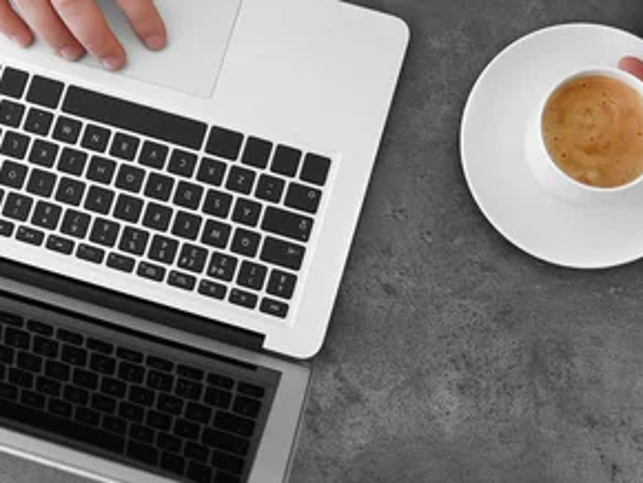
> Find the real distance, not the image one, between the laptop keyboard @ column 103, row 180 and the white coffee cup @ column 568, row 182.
278 millimetres
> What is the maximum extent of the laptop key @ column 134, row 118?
I'd say 87 millimetres.
